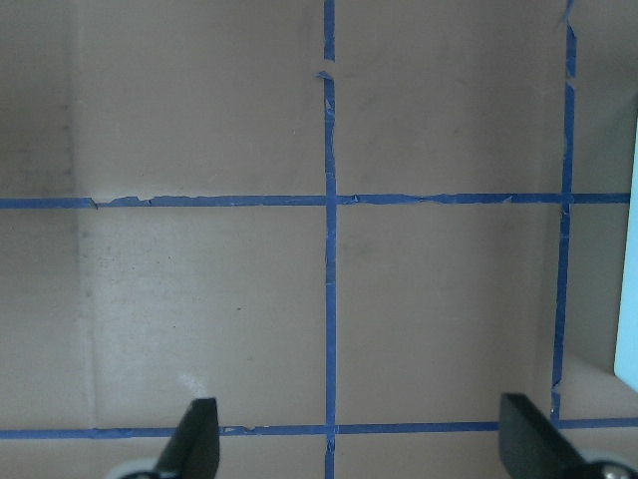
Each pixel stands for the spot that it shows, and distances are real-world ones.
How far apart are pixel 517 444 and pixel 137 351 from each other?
1.396 ft

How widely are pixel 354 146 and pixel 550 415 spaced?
1.160ft

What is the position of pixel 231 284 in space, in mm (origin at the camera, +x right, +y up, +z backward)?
(-94, -49, -467)

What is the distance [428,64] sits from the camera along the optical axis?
17.61 inches

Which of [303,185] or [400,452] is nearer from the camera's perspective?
[303,185]

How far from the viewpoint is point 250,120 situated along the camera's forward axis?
44.9cm

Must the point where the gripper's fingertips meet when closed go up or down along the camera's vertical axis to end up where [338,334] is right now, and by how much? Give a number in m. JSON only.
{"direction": "down", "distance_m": 0.042}

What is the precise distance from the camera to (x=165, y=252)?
46.2 centimetres

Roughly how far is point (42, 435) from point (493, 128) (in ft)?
1.844

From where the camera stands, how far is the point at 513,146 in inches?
18.03

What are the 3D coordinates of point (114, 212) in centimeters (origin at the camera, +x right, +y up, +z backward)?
(-20.9, 2.4, -45.6)

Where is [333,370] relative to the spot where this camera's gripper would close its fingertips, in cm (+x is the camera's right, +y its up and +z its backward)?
(-0.2, -8.0, -32.0)

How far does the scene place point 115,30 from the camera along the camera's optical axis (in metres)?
0.437

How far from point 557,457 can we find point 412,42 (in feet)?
1.355

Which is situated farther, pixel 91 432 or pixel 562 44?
pixel 91 432

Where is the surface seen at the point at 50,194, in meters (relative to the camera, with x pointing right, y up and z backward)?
(-0.271, 0.041, -0.453)

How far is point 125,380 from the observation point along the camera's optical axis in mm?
476

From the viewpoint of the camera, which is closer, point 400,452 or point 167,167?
point 167,167

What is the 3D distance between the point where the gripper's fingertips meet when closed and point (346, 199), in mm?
316

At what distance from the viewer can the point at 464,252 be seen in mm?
469

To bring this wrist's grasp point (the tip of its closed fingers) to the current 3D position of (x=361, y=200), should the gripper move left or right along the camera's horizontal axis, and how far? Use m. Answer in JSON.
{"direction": "right", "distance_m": 0.026}

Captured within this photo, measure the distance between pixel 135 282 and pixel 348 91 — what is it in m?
0.285

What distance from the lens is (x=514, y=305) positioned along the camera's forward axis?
47.6 centimetres

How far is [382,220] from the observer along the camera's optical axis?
46.3 centimetres

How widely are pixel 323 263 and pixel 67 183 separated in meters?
0.265
